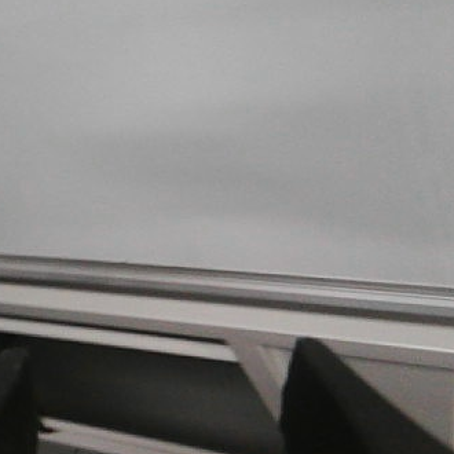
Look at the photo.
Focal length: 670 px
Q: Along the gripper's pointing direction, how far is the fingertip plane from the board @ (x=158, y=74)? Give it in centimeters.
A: 13.3 cm
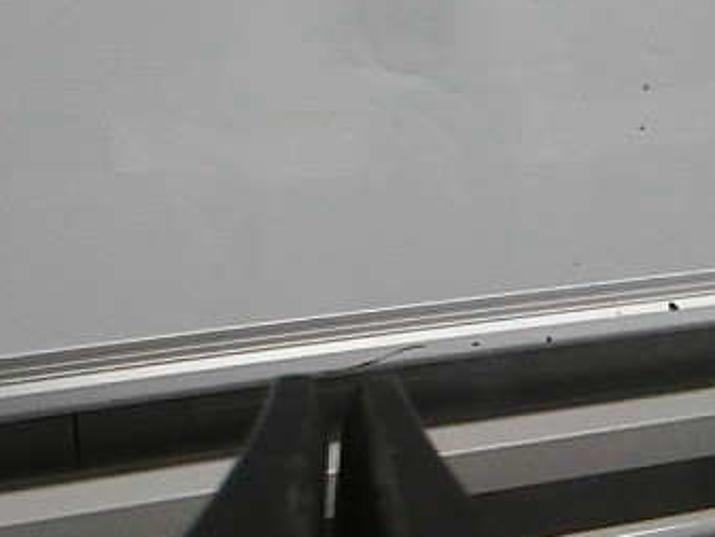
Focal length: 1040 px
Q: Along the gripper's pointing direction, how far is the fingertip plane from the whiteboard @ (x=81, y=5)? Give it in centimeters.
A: 16.4 cm
